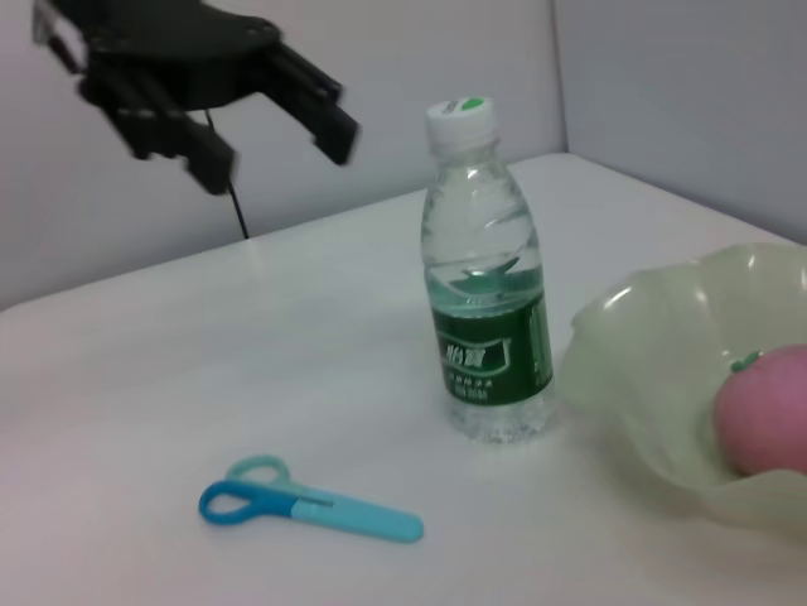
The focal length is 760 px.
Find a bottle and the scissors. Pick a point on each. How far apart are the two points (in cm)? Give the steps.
Bottle: pixel (489, 317), depth ≈ 36.8 cm
Scissors: pixel (309, 510), depth ≈ 37.7 cm
Difference in the image plane ≈ 12.9 cm
Depth difference = 37.7 - 36.8 = 0.9 cm
Distance = √(difference in the image plane² + depth difference²) = √(12.9² + 0.9²) = 12.9 cm
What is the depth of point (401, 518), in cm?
36.3
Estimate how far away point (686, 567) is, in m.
0.319
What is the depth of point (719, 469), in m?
0.360
